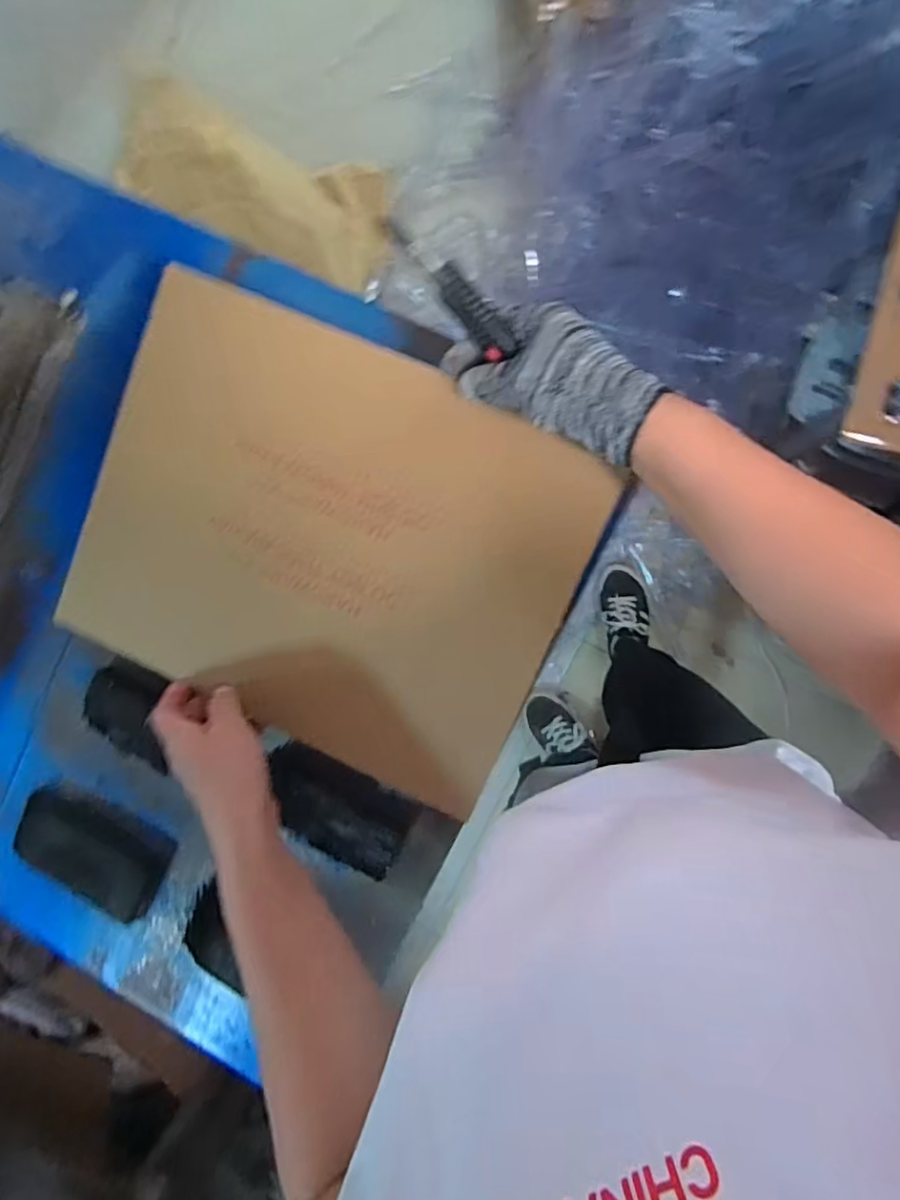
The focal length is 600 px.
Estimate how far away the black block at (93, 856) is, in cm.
57.7
